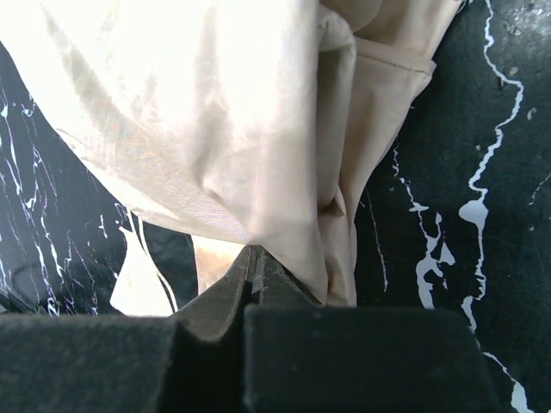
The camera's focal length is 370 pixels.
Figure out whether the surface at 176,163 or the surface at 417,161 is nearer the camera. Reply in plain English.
Looking at the surface at 417,161 and the surface at 176,163, the camera sits closer to the surface at 417,161.
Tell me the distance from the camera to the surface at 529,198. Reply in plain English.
The z-distance from the camera to the surface at 529,198 is 9.3 cm.
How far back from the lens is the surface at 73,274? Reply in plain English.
Along the camera's viewing axis, the surface at 73,274 is 29.1 cm out.
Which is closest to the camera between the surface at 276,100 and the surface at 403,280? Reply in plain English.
The nearer to the camera, of the surface at 276,100 and the surface at 403,280, is the surface at 276,100.
